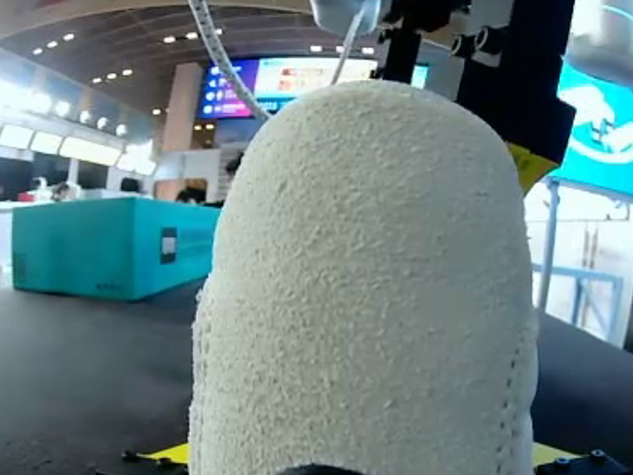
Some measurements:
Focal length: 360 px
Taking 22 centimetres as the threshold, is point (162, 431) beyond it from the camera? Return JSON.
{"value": false}
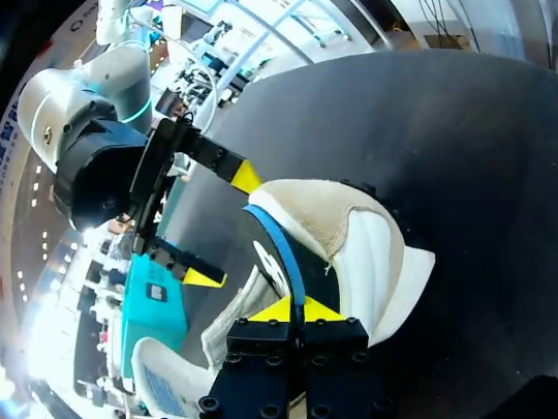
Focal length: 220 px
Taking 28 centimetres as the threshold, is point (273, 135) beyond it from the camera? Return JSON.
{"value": true}
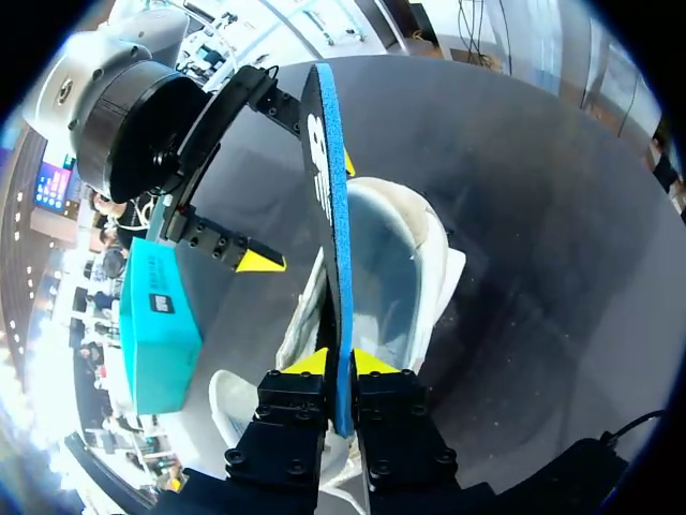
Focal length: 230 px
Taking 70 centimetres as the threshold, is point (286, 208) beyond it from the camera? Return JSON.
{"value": false}
